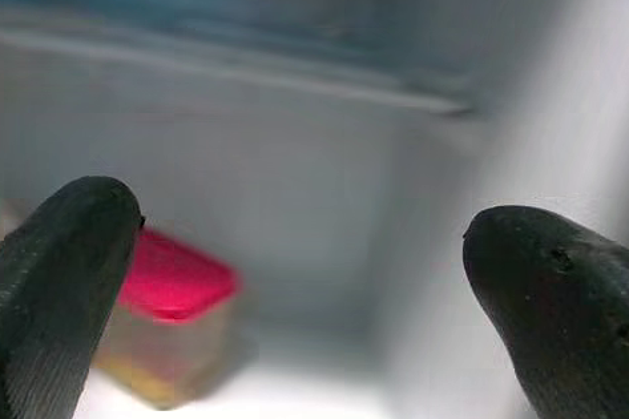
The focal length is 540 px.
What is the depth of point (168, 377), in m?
0.276
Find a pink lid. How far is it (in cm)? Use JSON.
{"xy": [172, 283], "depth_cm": 29.1}
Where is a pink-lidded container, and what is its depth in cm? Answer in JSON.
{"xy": [166, 337], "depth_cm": 26.6}
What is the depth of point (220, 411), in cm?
29.8
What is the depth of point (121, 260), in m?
0.096
